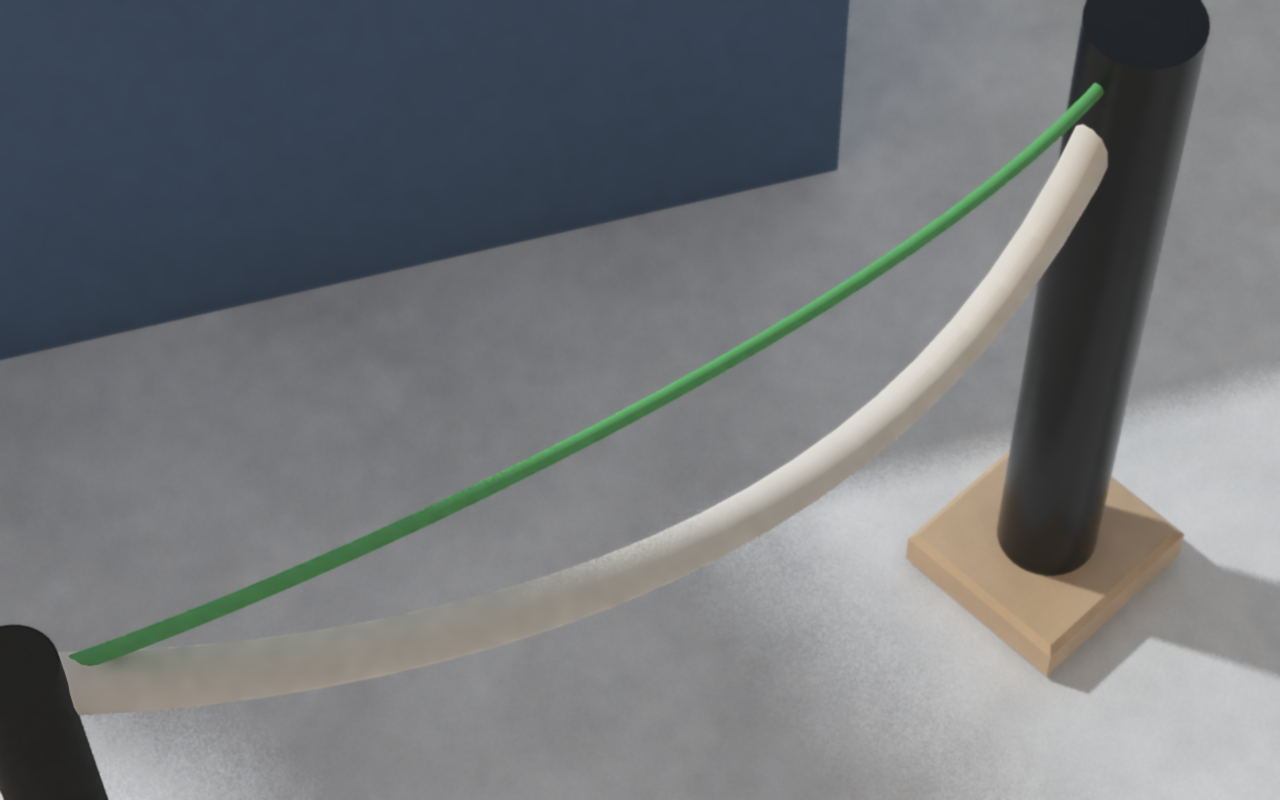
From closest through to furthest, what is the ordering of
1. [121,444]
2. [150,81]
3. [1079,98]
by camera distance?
[1079,98], [150,81], [121,444]

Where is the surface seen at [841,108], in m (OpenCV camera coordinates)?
(0.063, -0.091, 0.944)

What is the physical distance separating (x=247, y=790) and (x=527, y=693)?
0.274 feet

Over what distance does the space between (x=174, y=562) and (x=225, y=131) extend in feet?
0.42

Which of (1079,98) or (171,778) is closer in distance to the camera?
(1079,98)

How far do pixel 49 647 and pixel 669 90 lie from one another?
44.1 cm

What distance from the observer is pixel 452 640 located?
0.61 meters

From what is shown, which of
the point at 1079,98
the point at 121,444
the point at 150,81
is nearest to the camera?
the point at 1079,98

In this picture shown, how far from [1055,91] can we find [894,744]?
0.25m

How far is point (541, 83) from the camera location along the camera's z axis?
0.89 m

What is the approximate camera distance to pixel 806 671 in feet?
2.85

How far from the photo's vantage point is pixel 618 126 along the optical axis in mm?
921

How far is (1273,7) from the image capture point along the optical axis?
1006 mm

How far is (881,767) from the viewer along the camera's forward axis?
0.85 meters

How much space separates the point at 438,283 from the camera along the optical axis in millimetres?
946

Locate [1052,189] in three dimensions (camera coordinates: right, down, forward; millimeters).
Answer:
(98, -50, 717)

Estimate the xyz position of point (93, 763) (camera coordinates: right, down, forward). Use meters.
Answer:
(-0.096, 0.064, 0.534)

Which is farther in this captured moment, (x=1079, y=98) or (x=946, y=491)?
(x=946, y=491)

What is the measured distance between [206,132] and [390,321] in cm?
9.7

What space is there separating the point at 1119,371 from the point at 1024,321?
15.1 cm

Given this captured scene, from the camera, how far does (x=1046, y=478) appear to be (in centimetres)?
82.7

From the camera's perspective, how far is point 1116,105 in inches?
27.35
